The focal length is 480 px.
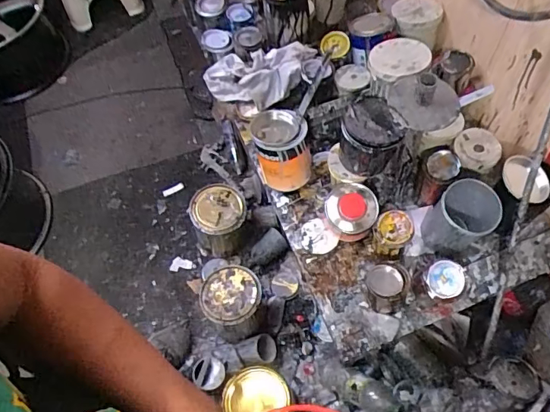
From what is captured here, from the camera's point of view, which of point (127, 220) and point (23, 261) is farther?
point (127, 220)

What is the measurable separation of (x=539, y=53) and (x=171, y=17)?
1734 millimetres

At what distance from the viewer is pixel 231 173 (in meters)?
1.755

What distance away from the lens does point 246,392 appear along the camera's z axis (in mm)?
1161

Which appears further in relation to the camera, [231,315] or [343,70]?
[231,315]

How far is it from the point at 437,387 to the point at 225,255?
0.777 m

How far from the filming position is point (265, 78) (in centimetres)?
108.2

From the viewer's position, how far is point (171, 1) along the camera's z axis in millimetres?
2082

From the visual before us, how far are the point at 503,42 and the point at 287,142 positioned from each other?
0.483 metres

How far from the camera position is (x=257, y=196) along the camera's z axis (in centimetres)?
170.1

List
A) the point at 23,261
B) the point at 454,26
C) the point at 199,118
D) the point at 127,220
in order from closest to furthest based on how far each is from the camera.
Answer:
the point at 23,261 → the point at 454,26 → the point at 127,220 → the point at 199,118

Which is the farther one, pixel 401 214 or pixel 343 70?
pixel 343 70

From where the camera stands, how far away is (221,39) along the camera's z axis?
1.221 metres

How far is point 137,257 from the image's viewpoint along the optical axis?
1.629 metres

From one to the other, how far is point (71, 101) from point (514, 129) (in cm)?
166.4

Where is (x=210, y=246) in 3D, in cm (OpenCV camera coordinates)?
(-20.8, 13.2, 158.1)

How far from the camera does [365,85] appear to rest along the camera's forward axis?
3.541 ft

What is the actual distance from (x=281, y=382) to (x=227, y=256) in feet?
1.710

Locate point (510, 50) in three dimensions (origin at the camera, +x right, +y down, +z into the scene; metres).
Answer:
(0.465, -0.309, 0.919)

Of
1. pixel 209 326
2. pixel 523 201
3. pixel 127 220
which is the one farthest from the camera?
pixel 127 220

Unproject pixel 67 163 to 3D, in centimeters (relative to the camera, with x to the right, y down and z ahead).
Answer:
(-75.2, -15.6, 180.2)

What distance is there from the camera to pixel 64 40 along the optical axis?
2129 millimetres

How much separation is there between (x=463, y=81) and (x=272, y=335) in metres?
0.840
